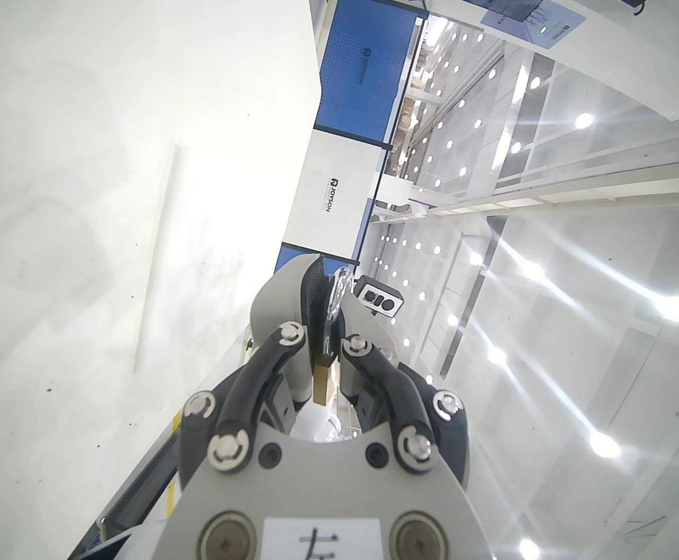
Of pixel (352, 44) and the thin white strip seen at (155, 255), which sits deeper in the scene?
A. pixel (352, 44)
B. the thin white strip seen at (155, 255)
A
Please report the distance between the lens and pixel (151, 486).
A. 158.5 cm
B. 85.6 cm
A
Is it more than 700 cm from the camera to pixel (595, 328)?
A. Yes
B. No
B
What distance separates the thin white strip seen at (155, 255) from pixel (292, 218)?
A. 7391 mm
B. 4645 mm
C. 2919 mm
C
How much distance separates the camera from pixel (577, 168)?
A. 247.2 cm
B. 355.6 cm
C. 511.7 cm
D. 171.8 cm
C
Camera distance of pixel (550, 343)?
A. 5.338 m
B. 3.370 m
A
